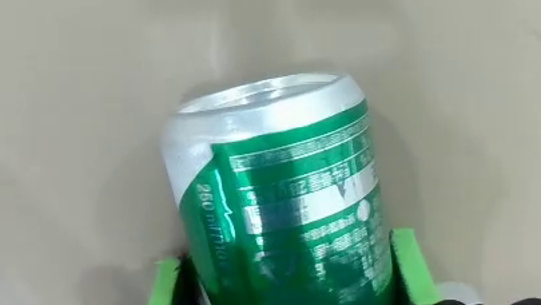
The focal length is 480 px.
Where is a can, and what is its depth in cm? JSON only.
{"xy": [267, 159], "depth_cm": 10.1}
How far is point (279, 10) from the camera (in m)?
0.144
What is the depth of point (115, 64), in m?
0.139
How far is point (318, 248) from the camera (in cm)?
10.2
